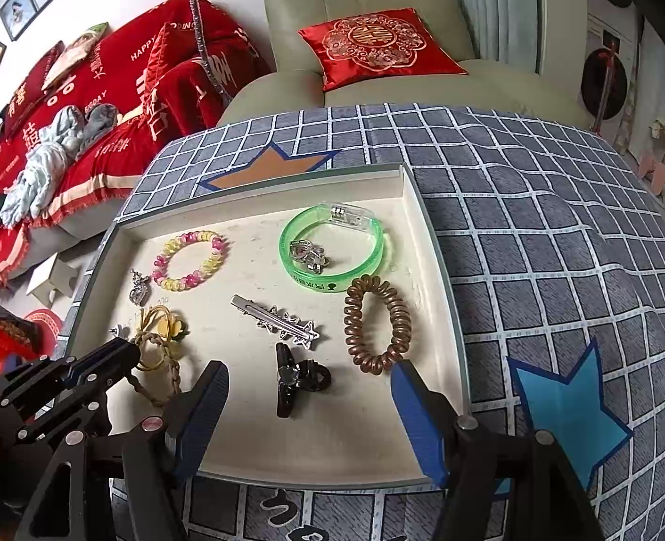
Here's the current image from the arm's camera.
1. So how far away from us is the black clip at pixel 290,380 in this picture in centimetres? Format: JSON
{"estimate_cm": 14.6}
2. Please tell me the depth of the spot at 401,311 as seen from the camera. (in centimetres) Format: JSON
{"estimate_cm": 16.6}
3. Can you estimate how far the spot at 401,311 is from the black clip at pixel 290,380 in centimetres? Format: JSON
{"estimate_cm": 7.5}
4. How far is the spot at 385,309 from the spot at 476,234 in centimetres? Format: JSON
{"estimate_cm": 9.9}
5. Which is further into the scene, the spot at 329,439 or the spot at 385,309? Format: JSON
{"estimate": "spot at 385,309"}
